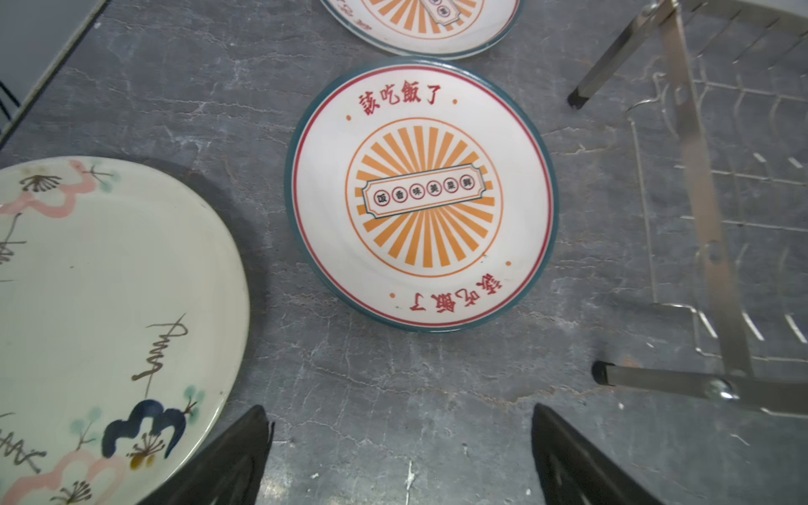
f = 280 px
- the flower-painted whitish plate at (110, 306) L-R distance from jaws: left by 7 in
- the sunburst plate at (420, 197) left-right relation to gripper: right
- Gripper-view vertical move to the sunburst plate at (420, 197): up
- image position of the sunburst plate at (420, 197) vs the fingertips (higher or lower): higher
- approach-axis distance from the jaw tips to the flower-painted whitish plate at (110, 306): 3 in
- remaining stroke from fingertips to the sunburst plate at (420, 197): 6 in
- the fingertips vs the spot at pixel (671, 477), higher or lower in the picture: higher
